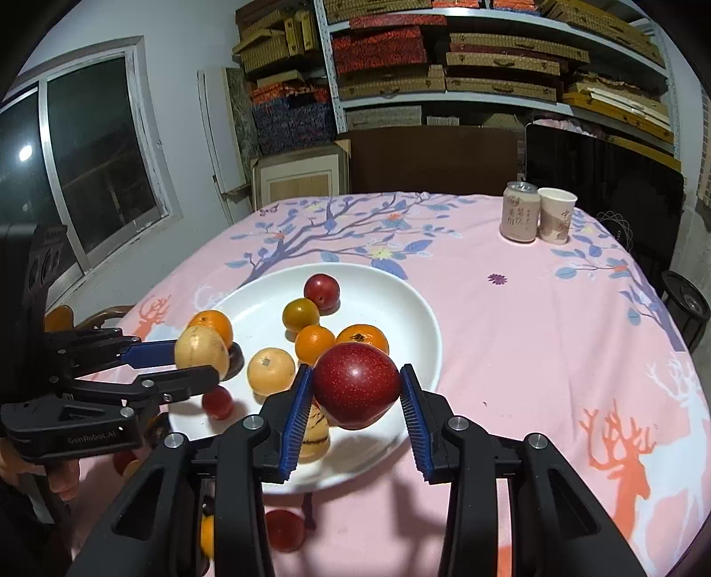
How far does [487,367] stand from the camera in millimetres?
220

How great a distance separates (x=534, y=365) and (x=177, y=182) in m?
1.587

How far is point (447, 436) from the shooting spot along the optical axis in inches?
2.85

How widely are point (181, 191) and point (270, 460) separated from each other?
1554mm

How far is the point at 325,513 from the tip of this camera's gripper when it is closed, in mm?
109

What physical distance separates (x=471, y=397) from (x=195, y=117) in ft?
5.589

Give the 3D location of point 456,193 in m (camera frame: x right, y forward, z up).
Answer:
(0.473, 1.180, 0.523)

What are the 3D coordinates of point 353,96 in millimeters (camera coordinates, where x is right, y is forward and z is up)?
(-22, 1087, 1034)

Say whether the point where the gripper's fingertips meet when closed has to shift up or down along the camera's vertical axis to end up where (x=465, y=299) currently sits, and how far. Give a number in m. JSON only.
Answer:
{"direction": "up", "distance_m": 0.040}

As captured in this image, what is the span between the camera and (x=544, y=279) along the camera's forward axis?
0.302 metres

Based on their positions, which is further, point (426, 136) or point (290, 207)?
point (426, 136)

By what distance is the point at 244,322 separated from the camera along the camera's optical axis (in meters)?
0.300

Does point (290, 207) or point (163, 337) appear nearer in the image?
point (163, 337)

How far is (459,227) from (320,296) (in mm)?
299

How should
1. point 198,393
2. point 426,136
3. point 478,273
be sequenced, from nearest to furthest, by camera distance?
point 198,393 < point 478,273 < point 426,136

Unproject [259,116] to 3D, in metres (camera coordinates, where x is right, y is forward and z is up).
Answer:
(-0.622, 1.367, 1.192)

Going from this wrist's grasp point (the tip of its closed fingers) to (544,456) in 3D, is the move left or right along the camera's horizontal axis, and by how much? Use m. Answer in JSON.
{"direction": "right", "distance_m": 0.052}

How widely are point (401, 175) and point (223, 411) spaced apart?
130.4cm

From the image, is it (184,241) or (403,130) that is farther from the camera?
(184,241)

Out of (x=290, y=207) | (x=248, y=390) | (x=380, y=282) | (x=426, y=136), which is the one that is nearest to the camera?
(x=248, y=390)

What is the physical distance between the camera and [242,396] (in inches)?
8.86

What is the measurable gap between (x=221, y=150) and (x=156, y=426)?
1615 mm

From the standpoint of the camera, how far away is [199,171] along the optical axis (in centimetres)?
120.7

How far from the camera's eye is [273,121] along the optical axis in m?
1.371

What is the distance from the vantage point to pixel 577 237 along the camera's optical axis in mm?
366

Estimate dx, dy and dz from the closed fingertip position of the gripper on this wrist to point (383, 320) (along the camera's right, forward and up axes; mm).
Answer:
(25, 144, 19)

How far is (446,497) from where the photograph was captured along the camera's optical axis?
0.458 ft
